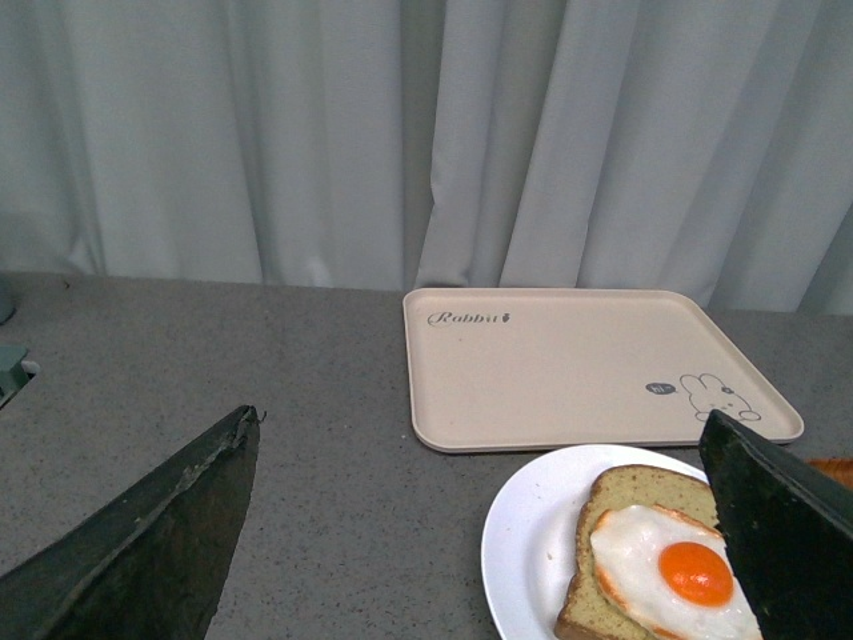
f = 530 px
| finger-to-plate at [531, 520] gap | 312 millimetres. |
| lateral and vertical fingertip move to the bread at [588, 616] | Right by 86 millimetres, then down by 232 millimetres. |
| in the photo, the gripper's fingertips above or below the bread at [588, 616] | Above. |
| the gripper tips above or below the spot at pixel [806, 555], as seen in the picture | Above. |
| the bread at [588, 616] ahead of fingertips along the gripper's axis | 106 millimetres. |
